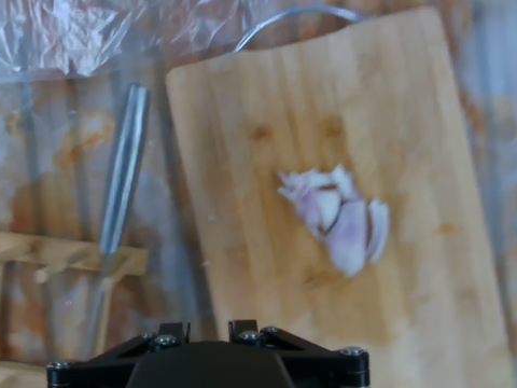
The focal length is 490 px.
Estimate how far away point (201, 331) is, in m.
0.432
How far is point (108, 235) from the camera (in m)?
0.424
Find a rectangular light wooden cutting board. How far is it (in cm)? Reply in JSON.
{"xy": [326, 101], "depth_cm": 40.9}
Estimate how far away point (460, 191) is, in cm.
41.0
